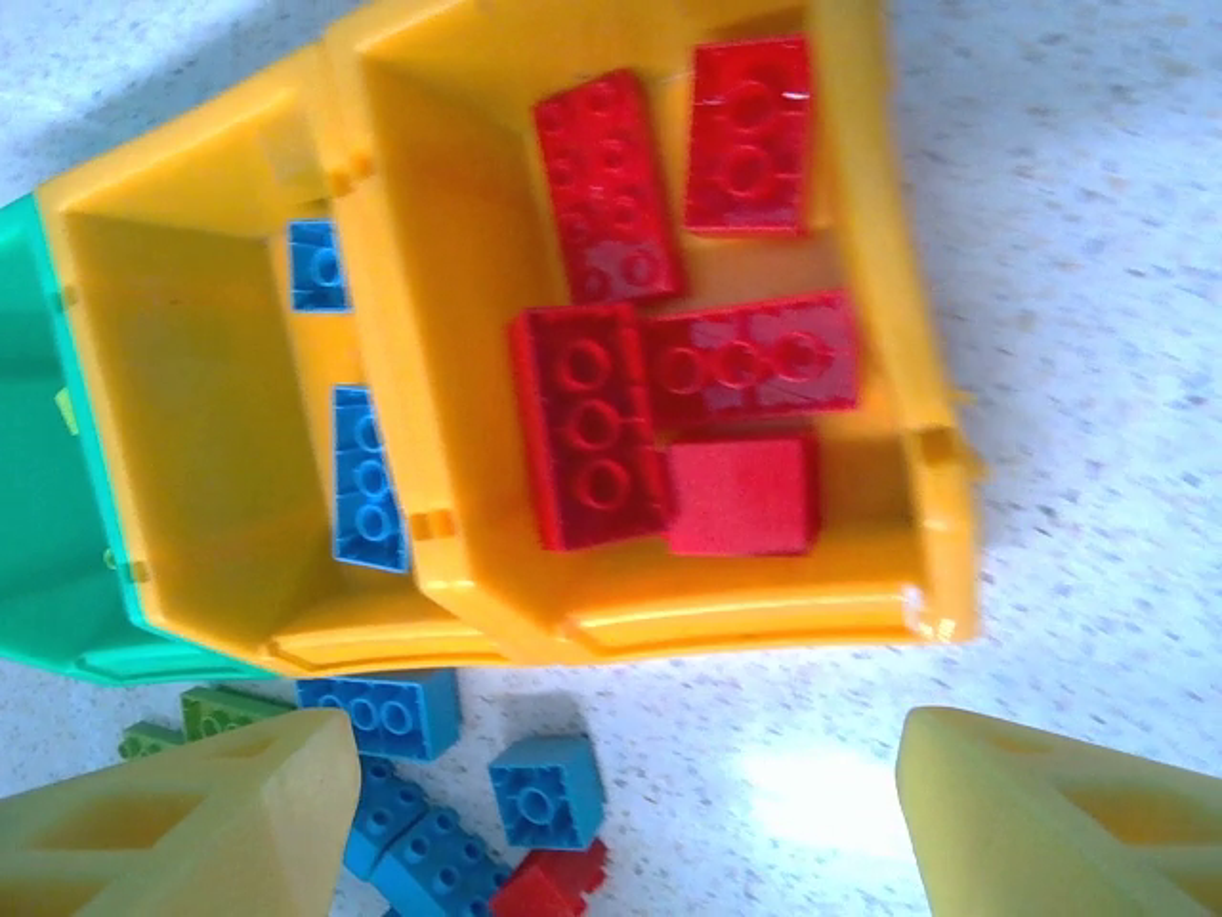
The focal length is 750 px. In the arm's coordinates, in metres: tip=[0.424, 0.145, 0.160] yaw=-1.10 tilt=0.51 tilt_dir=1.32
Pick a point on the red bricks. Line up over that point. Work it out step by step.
Red bricks: pixel (743, 499)
Spot straight below the gripper: (791, 546)
Gap right in the image ≈ -0.013 m
Gap up in the image ≈ 0.012 m
Image right, in the arm's axes = (cos(yaw), sin(yaw)) = (cos(-1.10), sin(-1.10)) = (0.454, -0.891)
Image up, in the arm's axes = (-sin(yaw), cos(yaw)) = (0.891, 0.454)
Move = gap right · image right + gap up · image up = -0.013 · (0.454, -0.891) + 0.012 · (0.891, 0.454) = (0.005, 0.017) m
New position = tip + move = (0.424, 0.145) + (0.005, 0.017) = (0.429, 0.162) m
Distance to move = √(0.005² + 0.017²) = 0.018 m
Lined up before the move (within 0.02 m)? 0.018 < 0.02, so yes
